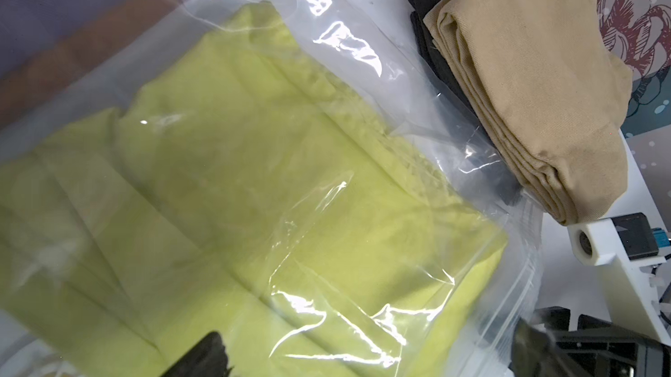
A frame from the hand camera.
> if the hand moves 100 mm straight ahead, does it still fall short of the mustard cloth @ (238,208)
No
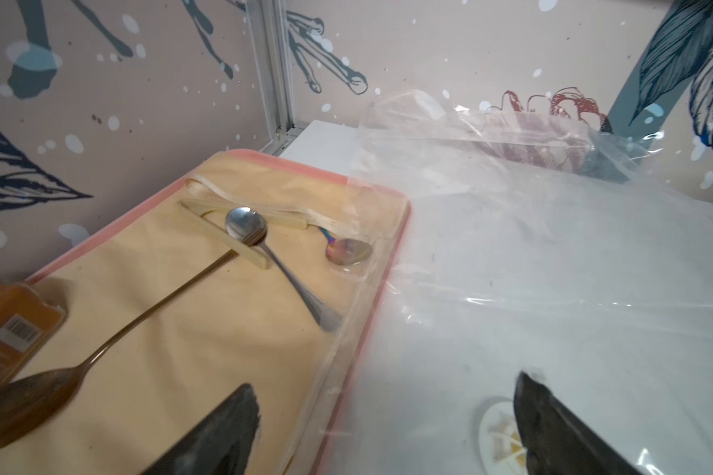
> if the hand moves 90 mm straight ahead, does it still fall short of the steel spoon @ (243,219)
Yes
